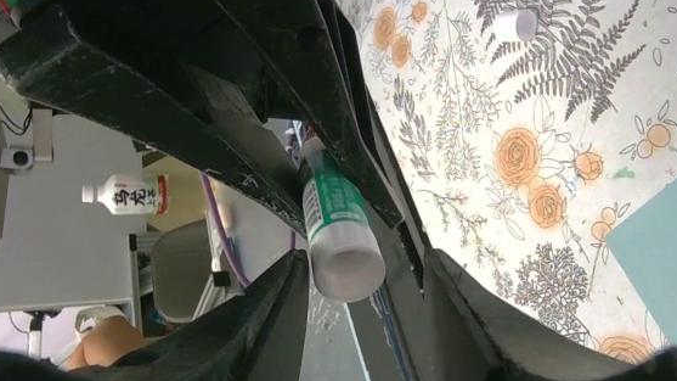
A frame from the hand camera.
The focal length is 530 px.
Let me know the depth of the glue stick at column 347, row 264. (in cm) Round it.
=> 14 cm
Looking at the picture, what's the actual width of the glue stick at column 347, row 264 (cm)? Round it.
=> 2 cm
